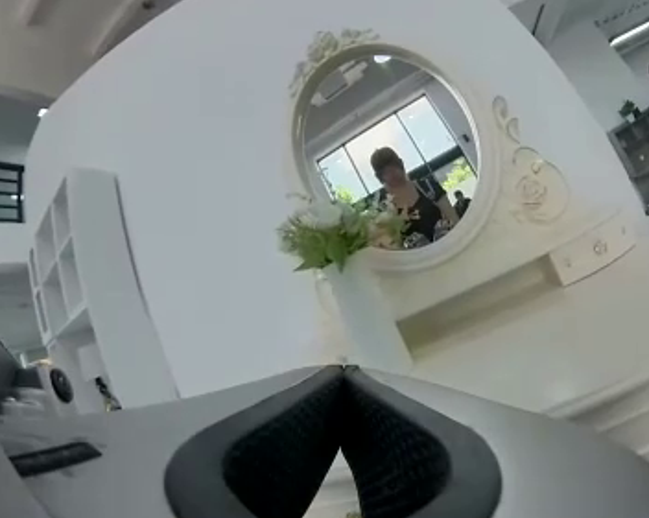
Of the surface at (126,225) and the surface at (482,153), the one sitting further away is the surface at (126,225).
The surface at (224,113) appears at a camera distance of 85 cm.
From the camera, the surface at (574,80) is more distant than the surface at (148,107) by 104 cm.
The direct distance between the surface at (367,2) and the surface at (482,153) works out to 56 cm.
The range from the camera to the surface at (367,2) is 59 cm.
Looking through the camera, the surface at (286,338) is about 81 cm away.
